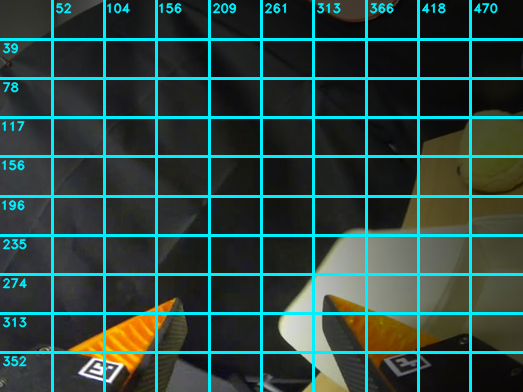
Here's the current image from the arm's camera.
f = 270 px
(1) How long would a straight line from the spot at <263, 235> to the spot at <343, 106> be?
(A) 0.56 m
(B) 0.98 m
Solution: (A)
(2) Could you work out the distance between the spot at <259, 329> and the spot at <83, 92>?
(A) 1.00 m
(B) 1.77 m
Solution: (A)
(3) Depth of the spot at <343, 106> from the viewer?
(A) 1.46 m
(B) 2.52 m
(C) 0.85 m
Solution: (C)
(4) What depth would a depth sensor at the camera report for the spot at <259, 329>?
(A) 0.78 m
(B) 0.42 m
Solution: (A)
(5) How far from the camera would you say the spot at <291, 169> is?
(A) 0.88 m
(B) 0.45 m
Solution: (A)
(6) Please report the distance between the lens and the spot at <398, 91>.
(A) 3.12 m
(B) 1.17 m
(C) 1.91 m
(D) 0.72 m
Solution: (D)
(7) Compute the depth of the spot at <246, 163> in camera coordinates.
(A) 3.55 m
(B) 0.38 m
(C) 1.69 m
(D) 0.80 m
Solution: (D)
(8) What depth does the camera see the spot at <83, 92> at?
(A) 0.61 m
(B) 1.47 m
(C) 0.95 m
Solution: (A)
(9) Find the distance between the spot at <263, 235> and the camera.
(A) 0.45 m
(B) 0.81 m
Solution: (B)
